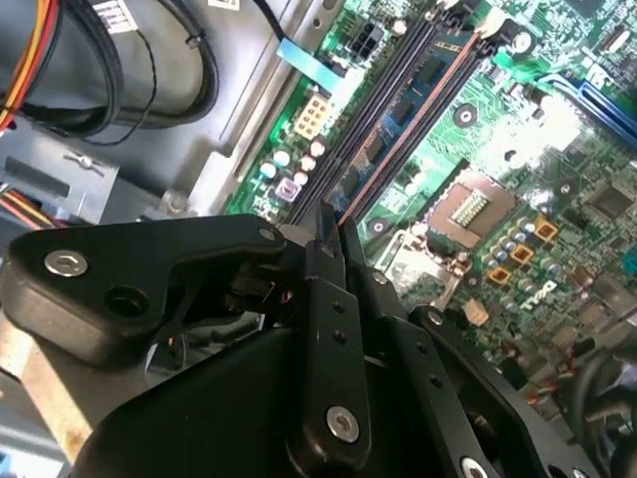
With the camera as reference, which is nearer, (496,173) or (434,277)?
(496,173)

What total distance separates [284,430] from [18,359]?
46 mm

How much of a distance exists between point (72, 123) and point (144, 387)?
171mm

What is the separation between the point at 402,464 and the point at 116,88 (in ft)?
0.616

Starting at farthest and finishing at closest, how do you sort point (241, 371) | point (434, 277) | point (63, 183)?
point (434, 277) → point (63, 183) → point (241, 371)

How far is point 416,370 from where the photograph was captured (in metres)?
0.082

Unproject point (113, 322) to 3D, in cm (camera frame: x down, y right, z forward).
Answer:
(1.3, -3.2, 6.3)

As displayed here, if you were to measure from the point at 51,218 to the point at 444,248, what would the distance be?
0.222 m

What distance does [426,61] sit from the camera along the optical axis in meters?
0.187

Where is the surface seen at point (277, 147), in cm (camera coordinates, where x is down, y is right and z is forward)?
(-4.8, -2.1, 21.1)

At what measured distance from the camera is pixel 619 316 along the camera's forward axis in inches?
9.40

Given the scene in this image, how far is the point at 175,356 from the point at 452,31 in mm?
211

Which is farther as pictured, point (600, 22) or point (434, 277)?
point (434, 277)

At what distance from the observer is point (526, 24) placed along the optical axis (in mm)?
185

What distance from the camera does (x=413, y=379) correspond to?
8.0 centimetres

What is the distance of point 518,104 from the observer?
0.670ft

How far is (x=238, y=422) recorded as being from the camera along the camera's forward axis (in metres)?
0.063

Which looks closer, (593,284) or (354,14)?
(354,14)

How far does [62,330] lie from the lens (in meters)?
0.063

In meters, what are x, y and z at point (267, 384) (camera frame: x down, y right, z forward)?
(0.026, -0.009, 0.073)

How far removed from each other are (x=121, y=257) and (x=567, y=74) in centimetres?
21.6

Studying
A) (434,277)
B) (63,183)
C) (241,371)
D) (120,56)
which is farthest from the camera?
(434,277)

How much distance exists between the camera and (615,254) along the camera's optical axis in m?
0.252
